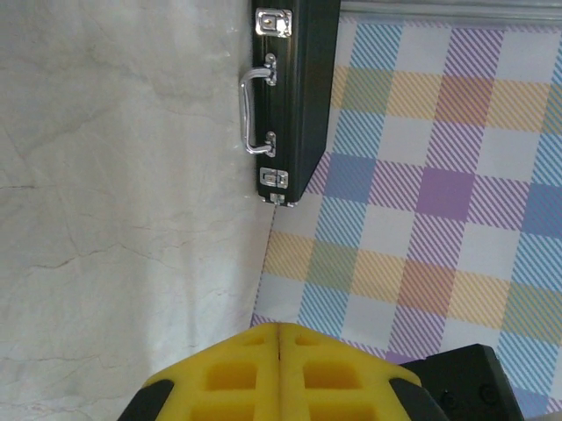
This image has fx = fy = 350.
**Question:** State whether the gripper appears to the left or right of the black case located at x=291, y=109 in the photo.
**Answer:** left

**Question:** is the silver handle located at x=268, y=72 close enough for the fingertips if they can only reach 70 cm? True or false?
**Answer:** true

